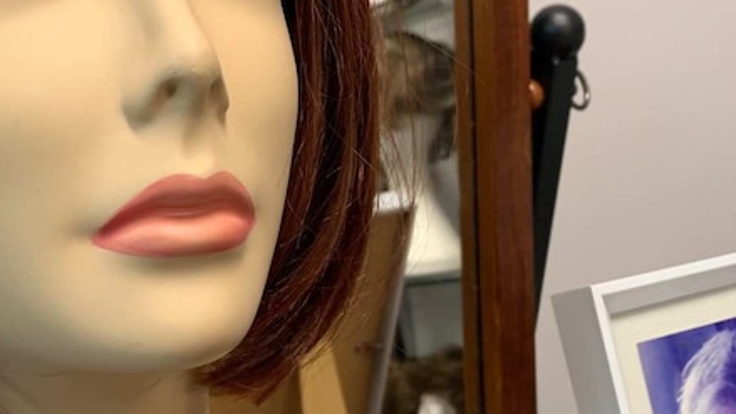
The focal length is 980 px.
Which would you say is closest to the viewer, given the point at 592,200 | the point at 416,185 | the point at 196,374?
the point at 196,374

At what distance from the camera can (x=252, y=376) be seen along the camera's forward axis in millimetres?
543

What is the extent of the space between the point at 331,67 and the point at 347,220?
0.27 ft

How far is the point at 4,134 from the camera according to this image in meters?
0.33

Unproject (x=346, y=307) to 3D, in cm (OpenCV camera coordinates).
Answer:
(-1, 6, 55)

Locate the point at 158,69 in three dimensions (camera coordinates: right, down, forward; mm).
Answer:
(-72, -47, 329)

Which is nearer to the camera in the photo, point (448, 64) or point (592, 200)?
point (448, 64)

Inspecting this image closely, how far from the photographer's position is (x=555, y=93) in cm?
73

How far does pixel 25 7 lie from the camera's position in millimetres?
335

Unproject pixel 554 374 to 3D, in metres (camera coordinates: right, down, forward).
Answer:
(0.19, 0.18, 1.05)

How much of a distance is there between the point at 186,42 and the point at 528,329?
484mm

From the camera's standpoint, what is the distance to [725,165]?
3.72 ft

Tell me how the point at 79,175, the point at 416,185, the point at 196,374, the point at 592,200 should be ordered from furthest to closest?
the point at 592,200
the point at 416,185
the point at 196,374
the point at 79,175

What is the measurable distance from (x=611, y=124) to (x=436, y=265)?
368 mm

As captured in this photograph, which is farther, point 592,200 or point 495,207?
point 592,200

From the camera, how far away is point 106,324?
0.34 meters

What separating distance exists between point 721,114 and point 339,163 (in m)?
0.73

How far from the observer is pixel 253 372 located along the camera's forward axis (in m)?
0.54

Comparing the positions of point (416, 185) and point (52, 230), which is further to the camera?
point (416, 185)

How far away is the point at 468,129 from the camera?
71 cm

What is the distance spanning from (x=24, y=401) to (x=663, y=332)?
32 cm

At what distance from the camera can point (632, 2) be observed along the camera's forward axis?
0.99 m

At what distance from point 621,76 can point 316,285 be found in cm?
59
